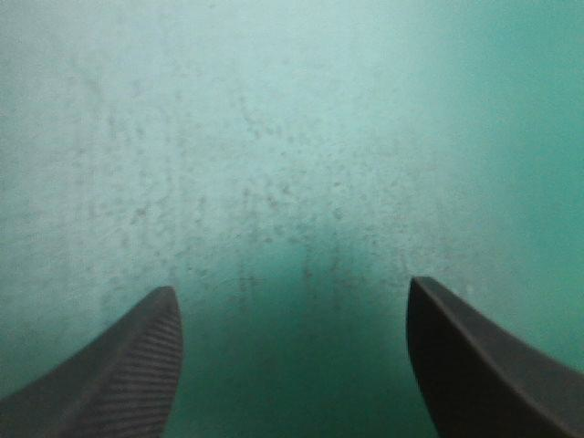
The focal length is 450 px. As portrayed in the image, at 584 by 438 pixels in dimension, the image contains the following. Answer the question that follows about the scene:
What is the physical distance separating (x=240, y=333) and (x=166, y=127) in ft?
0.479

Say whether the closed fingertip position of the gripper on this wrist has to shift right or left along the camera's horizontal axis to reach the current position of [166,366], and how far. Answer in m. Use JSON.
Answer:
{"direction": "left", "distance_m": 0.030}

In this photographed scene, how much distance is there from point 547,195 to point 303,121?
0.311m

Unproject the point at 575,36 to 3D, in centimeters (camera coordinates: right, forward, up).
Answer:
(36.8, 58.5, 20.7)

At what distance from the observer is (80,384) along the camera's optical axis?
0.074m

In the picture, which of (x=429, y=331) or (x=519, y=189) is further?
(x=519, y=189)

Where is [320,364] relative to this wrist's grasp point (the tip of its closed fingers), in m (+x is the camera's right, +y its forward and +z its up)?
(0.021, 0.199, -0.087)

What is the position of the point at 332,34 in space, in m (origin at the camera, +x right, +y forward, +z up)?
(0.039, 0.402, 0.144)

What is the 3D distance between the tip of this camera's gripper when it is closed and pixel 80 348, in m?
0.181

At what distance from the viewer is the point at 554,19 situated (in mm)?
574

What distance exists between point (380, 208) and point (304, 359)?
0.140 metres

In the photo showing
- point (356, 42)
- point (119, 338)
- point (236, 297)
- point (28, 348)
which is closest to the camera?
point (119, 338)

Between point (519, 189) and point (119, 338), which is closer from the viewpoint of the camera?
point (119, 338)

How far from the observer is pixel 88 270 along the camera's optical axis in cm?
26.1

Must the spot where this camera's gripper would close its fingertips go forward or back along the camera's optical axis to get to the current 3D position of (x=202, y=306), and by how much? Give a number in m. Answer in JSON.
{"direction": "forward", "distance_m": 0.168}

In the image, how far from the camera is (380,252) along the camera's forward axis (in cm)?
37.0

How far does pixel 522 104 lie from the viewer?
0.512 meters

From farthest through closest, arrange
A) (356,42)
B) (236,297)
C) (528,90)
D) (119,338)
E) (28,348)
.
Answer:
(528,90)
(356,42)
(236,297)
(28,348)
(119,338)

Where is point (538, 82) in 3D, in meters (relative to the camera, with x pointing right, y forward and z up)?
(0.292, 0.533, 0.134)

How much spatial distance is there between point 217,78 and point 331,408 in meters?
0.249

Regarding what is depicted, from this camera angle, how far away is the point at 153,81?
0.309m

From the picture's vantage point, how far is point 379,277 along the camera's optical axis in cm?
36.3

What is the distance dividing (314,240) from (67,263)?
167 millimetres

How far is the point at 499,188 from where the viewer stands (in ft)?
1.523

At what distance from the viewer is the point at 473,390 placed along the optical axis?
0.083 meters

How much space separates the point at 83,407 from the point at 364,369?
298 millimetres

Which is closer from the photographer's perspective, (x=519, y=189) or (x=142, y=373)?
(x=142, y=373)
